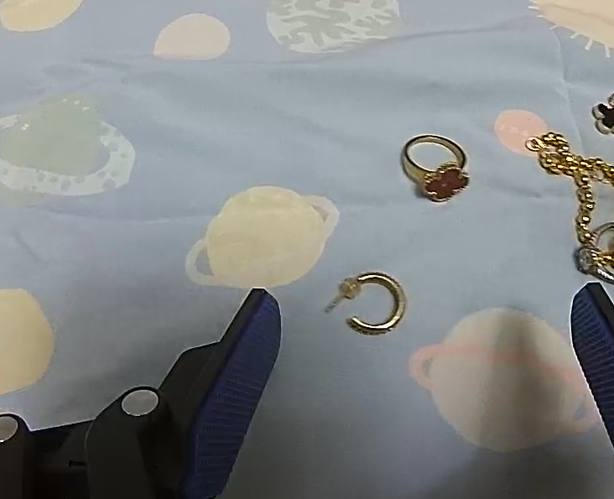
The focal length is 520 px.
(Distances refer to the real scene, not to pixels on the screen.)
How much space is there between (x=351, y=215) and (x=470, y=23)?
0.095 metres

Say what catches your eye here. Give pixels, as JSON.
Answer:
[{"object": "gold chain", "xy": [602, 190]}, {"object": "hoop earring", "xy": [370, 302]}]

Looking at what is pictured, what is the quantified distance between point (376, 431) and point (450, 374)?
0.025 meters

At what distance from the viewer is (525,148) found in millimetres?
159

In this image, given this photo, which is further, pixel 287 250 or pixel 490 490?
pixel 287 250

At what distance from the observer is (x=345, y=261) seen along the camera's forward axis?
0.147 metres

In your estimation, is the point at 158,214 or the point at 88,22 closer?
the point at 158,214

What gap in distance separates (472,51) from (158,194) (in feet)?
0.399

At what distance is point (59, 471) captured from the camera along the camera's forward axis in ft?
0.252

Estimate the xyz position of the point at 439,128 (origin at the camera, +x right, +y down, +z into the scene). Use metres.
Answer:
(0.043, -0.039, 0.163)

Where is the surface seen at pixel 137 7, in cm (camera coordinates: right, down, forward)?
(-7.4, -9.3, 18.9)

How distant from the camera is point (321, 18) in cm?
18.3

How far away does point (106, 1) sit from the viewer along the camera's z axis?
19.1 centimetres

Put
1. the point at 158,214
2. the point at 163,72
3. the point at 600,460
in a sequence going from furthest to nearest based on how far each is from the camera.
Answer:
the point at 163,72 > the point at 158,214 > the point at 600,460

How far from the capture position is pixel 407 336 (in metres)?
0.138

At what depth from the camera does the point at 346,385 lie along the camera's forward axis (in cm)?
13.3

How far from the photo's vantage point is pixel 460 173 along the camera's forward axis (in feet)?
0.506

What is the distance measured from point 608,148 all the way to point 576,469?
111 millimetres
